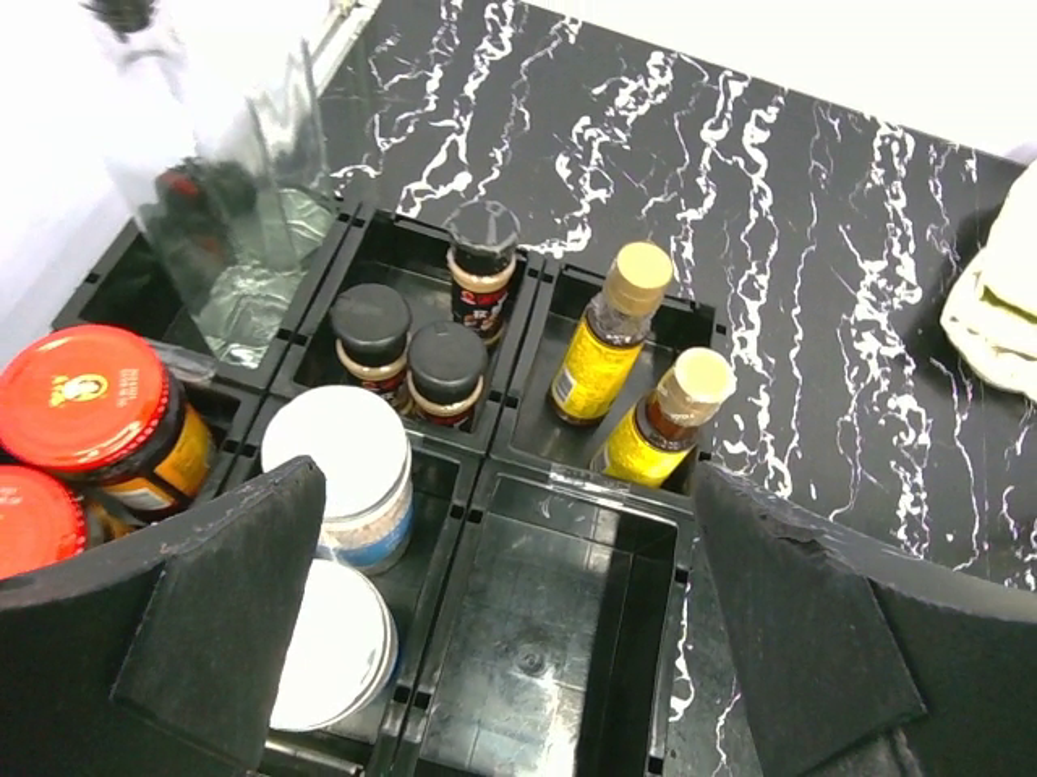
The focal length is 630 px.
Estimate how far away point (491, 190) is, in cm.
51.5
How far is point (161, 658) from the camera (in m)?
0.080
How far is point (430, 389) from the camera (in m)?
0.320
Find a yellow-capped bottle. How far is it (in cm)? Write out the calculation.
Location: (613, 327)
Edge pixels: (580, 319), (640, 346)
Size in the image = √((640 - 580)² + (346 - 319)²) = 66 px
True size ≈ 3.6 cm
Distance = focal length × true size / size in the image = 630 × 3.6 / 66 = 34.4 cm
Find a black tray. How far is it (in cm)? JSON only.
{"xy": [397, 251], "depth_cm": 45.2}
